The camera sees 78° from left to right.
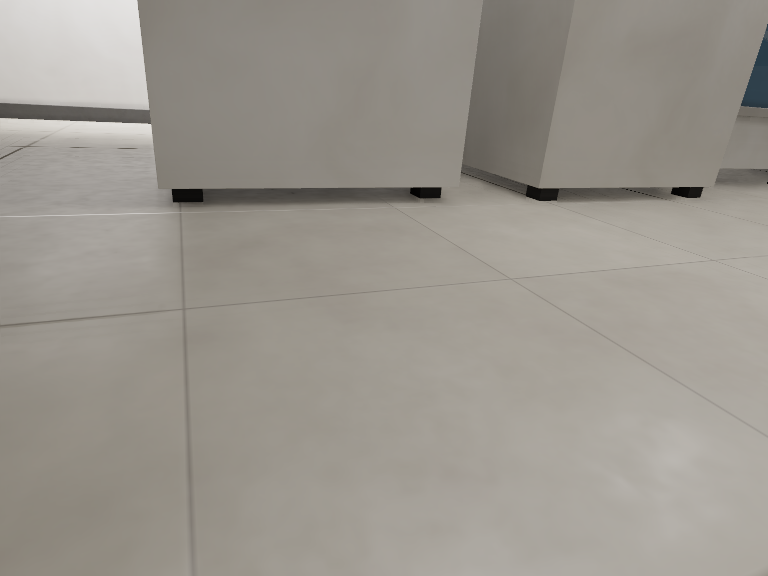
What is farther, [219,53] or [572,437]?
[219,53]

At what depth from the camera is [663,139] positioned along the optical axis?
1784 millimetres

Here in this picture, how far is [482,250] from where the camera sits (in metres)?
1.113

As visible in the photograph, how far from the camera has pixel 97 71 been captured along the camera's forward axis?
3075mm

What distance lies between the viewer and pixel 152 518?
15.13 inches

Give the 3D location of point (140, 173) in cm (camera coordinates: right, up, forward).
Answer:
(-85.0, 40.0, 166.9)

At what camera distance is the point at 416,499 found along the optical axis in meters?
0.421

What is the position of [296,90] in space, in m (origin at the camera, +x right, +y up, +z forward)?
(-0.233, 0.527, 1.275)

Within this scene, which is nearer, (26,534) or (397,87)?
(26,534)

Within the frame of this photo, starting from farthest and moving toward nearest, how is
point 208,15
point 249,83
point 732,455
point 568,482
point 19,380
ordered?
point 249,83 → point 208,15 → point 19,380 → point 732,455 → point 568,482

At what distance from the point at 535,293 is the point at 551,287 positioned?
5.5cm

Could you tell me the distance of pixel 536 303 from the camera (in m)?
0.845

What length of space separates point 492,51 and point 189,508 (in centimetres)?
189.4

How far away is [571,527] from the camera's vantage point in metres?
0.404

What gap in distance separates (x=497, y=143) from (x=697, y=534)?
1.647 metres

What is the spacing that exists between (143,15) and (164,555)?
1.171 meters

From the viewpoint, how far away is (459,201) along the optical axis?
63.19 inches

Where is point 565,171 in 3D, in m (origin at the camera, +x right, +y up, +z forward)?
(0.635, 0.408, 1.672)

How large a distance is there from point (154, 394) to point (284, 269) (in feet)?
1.365

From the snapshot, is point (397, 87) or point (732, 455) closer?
point (732, 455)

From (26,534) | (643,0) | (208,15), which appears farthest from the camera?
(643,0)

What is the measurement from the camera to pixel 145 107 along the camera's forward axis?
3247 millimetres

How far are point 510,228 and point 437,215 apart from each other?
214mm
